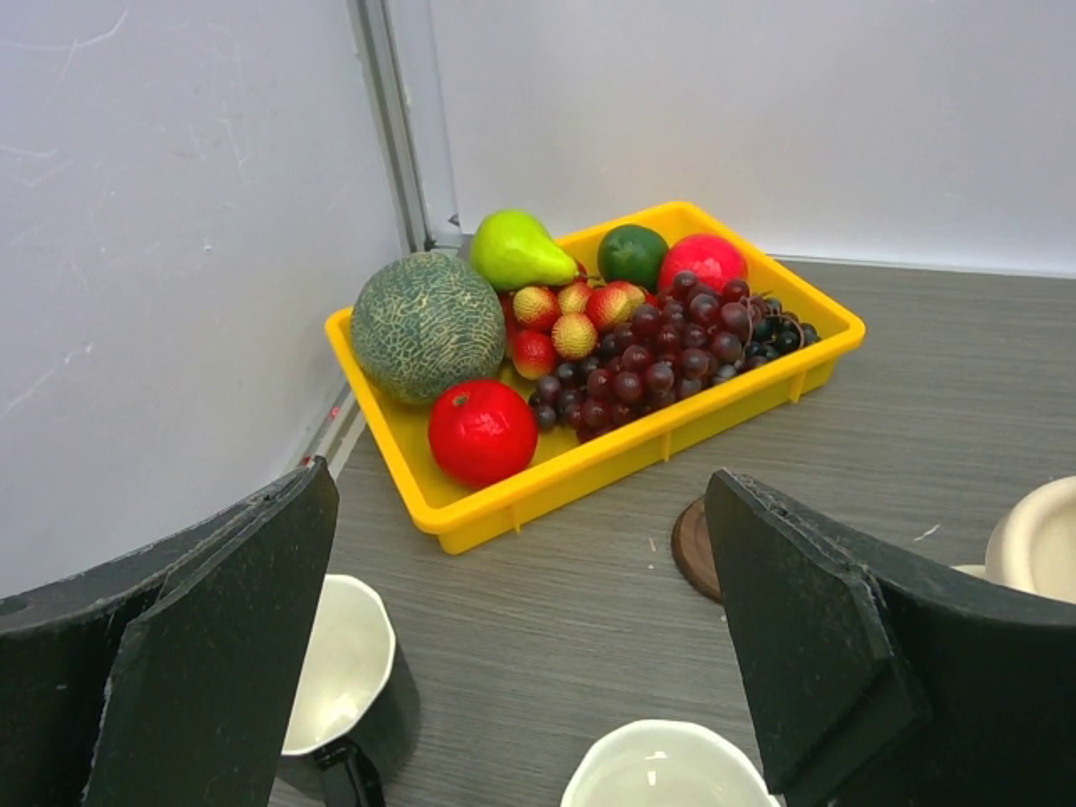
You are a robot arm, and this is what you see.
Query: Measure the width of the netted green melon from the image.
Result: Probably around 11.2 centimeters.
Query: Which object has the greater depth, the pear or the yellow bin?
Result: The pear lies farther out.
